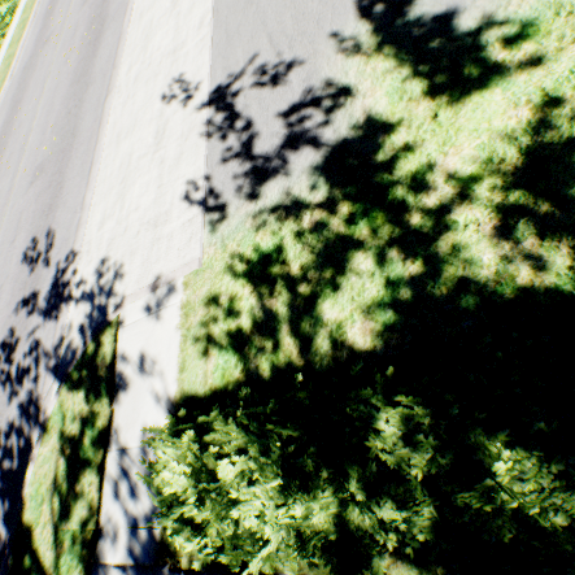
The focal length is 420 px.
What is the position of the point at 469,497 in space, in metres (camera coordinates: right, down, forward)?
(1.05, 1.19, 2.52)

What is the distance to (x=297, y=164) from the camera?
17.1 ft

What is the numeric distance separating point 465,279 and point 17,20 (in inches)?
1076

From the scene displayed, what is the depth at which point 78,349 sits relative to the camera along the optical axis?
6.98 metres

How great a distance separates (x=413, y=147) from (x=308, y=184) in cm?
134

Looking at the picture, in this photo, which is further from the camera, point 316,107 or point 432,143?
point 316,107

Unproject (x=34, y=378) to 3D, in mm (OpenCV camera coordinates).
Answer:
(-4418, 1531, 7615)

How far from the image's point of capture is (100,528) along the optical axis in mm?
5310

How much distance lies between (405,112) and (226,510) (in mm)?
4263

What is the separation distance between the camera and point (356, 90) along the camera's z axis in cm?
494

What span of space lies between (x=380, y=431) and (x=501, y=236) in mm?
1905

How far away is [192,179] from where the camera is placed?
21.4ft

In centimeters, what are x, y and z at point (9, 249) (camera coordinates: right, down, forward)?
(-689, -100, 1047)

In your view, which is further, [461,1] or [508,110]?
[461,1]

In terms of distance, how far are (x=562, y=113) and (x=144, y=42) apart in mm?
9438

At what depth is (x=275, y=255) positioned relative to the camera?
498 cm

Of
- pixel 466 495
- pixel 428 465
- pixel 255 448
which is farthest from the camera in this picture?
pixel 255 448

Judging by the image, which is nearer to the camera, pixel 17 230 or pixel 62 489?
pixel 62 489

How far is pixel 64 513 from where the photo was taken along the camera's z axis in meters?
5.82

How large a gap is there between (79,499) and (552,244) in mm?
6139

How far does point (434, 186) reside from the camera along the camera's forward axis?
396cm

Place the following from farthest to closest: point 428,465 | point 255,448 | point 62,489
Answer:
1. point 62,489
2. point 255,448
3. point 428,465

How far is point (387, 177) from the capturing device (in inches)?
170
